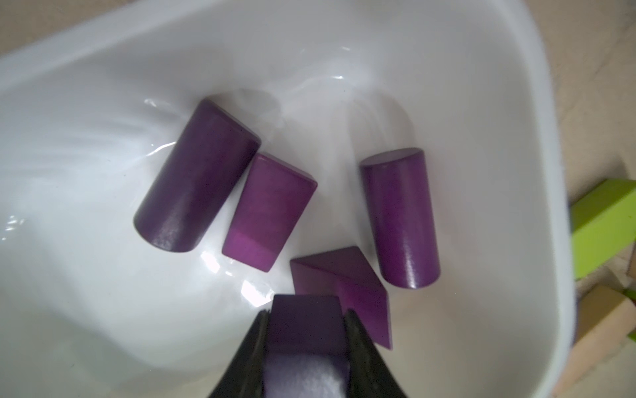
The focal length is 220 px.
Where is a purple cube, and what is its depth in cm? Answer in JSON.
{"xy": [279, 188], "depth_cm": 9.8}
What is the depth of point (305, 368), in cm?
7.1
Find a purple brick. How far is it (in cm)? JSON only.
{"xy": [213, 152], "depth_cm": 8.8}
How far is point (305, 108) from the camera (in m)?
0.115
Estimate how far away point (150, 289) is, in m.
0.127
